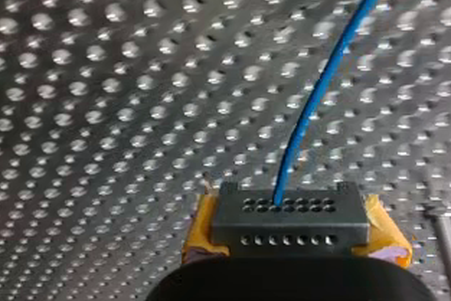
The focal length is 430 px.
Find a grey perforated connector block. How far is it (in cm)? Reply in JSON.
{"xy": [316, 226], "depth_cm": 11.1}
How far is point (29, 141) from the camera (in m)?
0.274
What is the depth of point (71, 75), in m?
0.240
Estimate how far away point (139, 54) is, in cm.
22.8
